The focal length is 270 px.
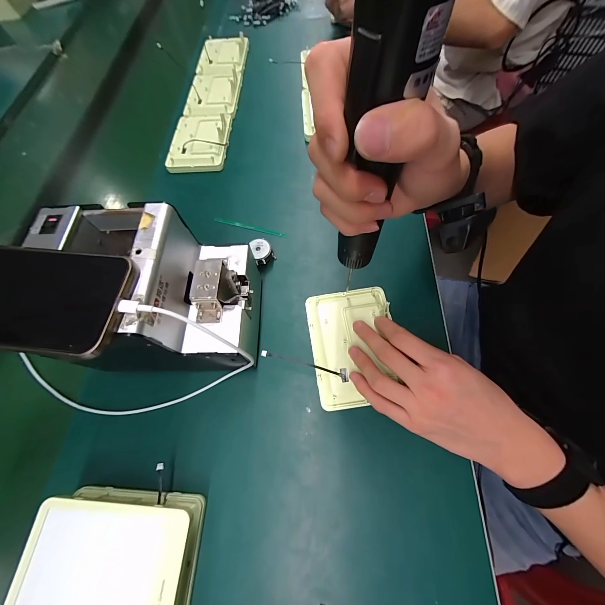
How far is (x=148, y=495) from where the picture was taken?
0.878 ft

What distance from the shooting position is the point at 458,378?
9.38 inches

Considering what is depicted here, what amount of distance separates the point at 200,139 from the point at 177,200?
110mm

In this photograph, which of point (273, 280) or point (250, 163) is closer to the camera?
point (273, 280)

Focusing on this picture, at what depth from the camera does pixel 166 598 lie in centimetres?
21.3

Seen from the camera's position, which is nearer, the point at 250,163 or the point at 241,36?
the point at 250,163

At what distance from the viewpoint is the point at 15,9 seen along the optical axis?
2.583 ft

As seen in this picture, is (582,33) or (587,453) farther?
(582,33)

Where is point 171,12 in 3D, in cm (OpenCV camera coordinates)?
(-53.0, -117.1, 108.5)

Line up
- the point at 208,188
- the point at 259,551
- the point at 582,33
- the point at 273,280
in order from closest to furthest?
1. the point at 259,551
2. the point at 273,280
3. the point at 208,188
4. the point at 582,33

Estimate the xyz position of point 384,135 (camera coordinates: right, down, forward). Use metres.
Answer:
(0.038, -0.078, 0.125)

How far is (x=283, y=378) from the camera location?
0.313 m

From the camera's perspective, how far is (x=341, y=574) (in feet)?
0.778

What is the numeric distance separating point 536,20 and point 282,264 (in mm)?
775

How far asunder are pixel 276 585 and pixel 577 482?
27.8cm

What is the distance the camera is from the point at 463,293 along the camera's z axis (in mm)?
478

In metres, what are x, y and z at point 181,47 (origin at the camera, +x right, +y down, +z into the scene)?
(-0.542, -1.142, 1.203)

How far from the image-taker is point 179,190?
459mm

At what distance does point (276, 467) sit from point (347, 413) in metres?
0.094

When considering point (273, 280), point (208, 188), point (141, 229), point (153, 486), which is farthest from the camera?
point (208, 188)

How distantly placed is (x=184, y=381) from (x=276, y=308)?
14.1cm

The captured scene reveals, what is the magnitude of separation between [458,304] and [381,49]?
1.491 ft

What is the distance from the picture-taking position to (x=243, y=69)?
55.9 centimetres
